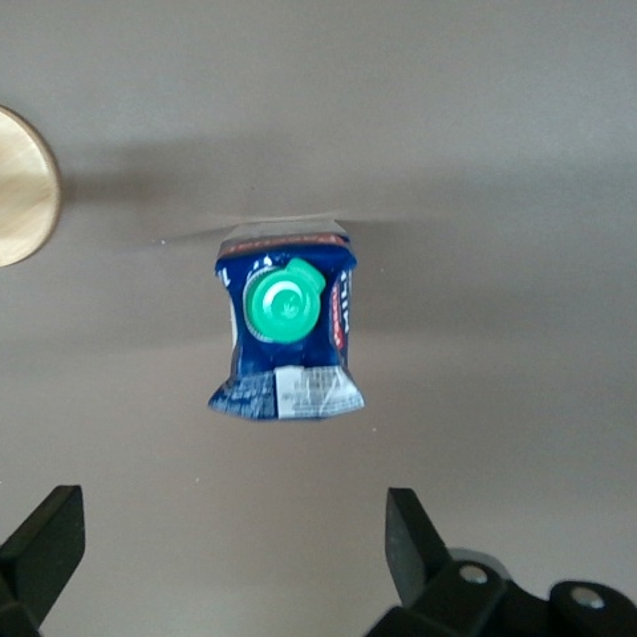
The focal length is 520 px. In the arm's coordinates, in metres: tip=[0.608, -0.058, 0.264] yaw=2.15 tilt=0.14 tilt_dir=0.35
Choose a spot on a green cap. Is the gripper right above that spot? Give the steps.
Green cap: pixel (282, 297)
Where the gripper would land: (264, 327)
Gap right in the picture ~ 0.016 m
Gap up in the picture ~ 0.060 m
Picture right, in the arm's axes = (cos(yaw), sin(yaw)) = (cos(2.15), sin(2.15)) = (-0.547, 0.837)
Picture up, in the arm's axes = (-sin(yaw), cos(yaw)) = (-0.837, -0.547)
Move = gap right * picture right + gap up * picture up = 0.016 * (-0.547, 0.837) + 0.060 * (-0.837, -0.547) = (-0.059, -0.019) m
Target = tip + move = (0.608, -0.058) + (-0.059, -0.019) = (0.549, -0.077) m
Length of the move = sqrt((-0.059)**2 + (-0.019)**2) = 0.062 m
Lined up (within 0.02 m)? 0.062 >= 0.02, so no
